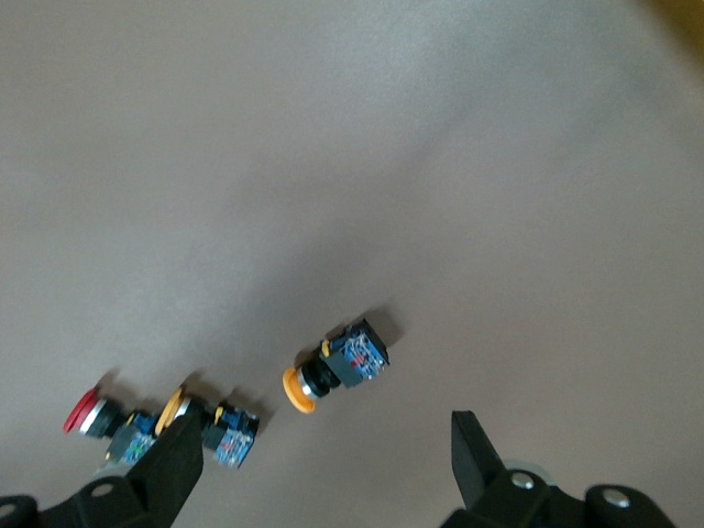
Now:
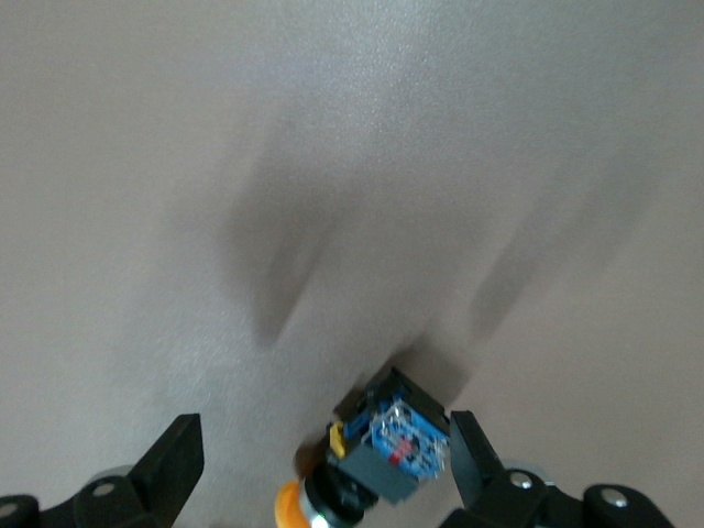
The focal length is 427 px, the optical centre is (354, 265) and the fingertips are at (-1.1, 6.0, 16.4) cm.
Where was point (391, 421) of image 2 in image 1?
[357, 343]
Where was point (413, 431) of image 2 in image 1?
[367, 351]
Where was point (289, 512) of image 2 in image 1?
[291, 380]
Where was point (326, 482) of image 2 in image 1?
[314, 368]
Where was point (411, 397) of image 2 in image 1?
[370, 335]
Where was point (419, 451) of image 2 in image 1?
[367, 362]
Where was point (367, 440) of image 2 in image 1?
[342, 350]
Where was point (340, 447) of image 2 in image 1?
[327, 351]
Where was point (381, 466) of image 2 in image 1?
[346, 366]
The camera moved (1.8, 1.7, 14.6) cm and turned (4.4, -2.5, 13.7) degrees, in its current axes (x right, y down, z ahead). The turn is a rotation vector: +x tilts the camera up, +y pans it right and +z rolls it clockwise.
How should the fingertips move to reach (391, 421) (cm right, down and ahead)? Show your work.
Match in image 1: (357, 343)
Lens distortion: small
Corrected for the turn = (357, 343) rotated by (-4.4, 2.5, -13.7) degrees = (398, 372)
Disparity in y = 372 − 421 = -49 px
Pixels from centre = 372 − 265 = 107 px
Depth = (focal length × move down − pixels from centre × move ahead) ÷ disparity = (427 × 1.7 − 107 × 14.6) ÷ (-49) = (725.9 − 1562.2) ÷ (-49) = -836.3 ÷ (-49) = 17.1 cm
Right of the camera = (x − centre x) × depth ÷ focal length = (391 − 354) × 17.1 ÷ 427 = 1.5 cm
Down from the camera = (y − centre y) × depth ÷ focal length = (421 − 265) × 17.1 ÷ 427 = 6.2 cm
Offset = (right, down, depth) − fingertips = (1.5, 6.2, 17.1) − (-1.1, 6.0, 16.4) = (2.6, 0.2, 0.7) cm
Between the fingers? maybe
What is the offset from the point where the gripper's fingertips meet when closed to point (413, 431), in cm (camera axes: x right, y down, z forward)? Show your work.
Match in image 1: (367, 351)
Lens distortion: small
Corrected for the turn = (367, 351) rotated by (-4.4, 2.5, -13.7) degrees = (410, 378)
Disparity in y = 378 − 431 = -53 px
Pixels from centre = 378 − 265 = 113 px
Depth = (focal length × move down − pixels from centre × move ahead) ÷ disparity = (427 × 1.7 − 113 × 14.6) ÷ (-53) = (725.9 − 1649.8) ÷ (-53) = -923.9 ÷ (-53) = 17.4 cm
Right of the camera = (x − centre x) × depth ÷ focal length = (413 − 354) × 17.4 ÷ 427 = 2.4 cm
Down from the camera = (y − centre y) × depth ÷ focal length = (431 − 265) × 17.4 ÷ 427 = 6.8 cm
Offset = (right, down, depth) − fingertips = (2.4, 6.8, 17.4) − (-1.1, 6.0, 16.4) = (3.5, 0.8, 1.0) cm
Between the fingers? maybe
